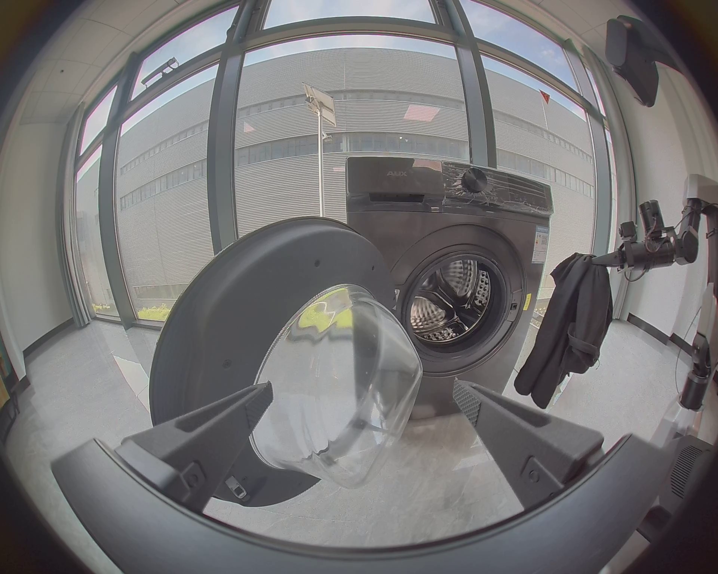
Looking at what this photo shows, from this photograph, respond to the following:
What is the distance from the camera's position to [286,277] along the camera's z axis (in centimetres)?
16.6

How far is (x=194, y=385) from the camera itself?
0.329 feet

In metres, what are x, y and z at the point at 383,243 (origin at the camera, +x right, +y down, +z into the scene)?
(0.055, -0.097, 0.423)

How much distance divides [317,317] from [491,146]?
1245mm

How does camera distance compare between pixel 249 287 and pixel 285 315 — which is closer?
pixel 249 287

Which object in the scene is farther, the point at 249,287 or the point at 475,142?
the point at 475,142

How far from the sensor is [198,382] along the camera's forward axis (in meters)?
0.10

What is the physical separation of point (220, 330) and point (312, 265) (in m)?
0.10

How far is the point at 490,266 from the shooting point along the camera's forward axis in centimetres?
44.6

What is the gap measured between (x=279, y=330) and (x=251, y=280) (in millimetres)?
54

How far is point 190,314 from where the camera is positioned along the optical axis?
10.3 centimetres

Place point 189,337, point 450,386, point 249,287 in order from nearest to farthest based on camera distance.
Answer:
point 189,337 → point 249,287 → point 450,386

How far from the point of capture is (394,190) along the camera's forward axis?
1.234ft

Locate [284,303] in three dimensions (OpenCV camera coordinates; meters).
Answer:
(-0.066, 0.015, 0.166)

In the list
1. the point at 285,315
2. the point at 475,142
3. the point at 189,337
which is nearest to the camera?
the point at 189,337

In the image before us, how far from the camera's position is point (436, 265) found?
0.45 meters

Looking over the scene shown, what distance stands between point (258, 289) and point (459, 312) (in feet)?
2.81

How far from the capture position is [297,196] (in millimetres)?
988

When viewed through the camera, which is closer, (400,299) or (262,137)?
(400,299)

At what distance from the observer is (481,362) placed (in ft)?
1.75

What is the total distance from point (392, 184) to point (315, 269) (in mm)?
289

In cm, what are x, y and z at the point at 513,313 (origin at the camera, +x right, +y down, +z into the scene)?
(47.2, 8.3, 49.2)

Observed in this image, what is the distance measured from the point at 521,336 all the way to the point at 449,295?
344mm
